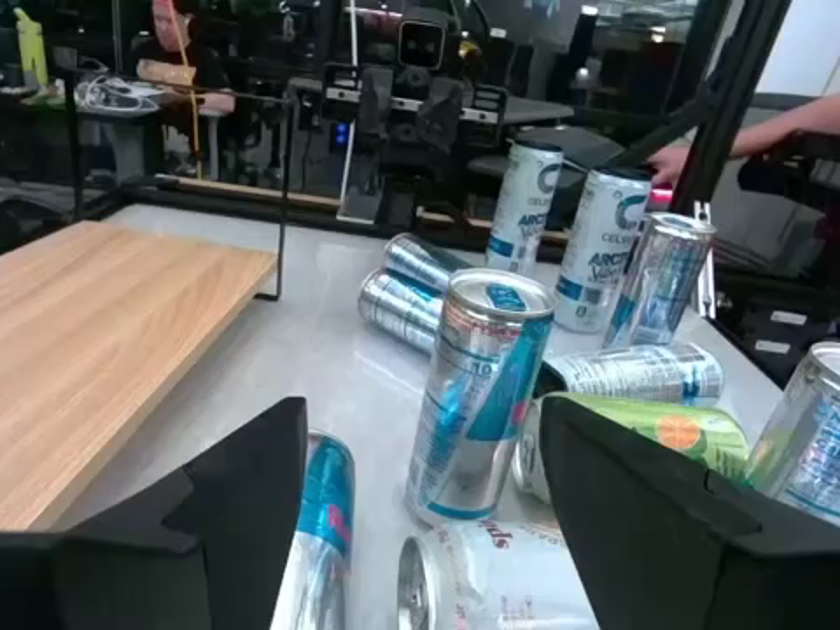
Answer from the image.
Cropping slivers off the image's upper edge, which object is lost sooner, the green can at pixel (700, 431) or the silver-blue can at pixel (315, 576)?
Options: the green can | the silver-blue can
=> the green can
Held up as a printed transparency and seen from its printed side, which side of the silver-blue can at pixel (315, 576) would the green can at pixel (700, 431) be on, left or right?
Options: right | left
=> right
Which side edge of the image does the silver-blue can at pixel (315, 576) manage to be nearer to than the green can at pixel (700, 431), right or left?
Options: left | right
=> left
Sweeping upward from the bottom border of the picture, would the green can at pixel (700, 431) be reached before the silver-blue can at pixel (315, 576)?
Options: yes | no
=> no
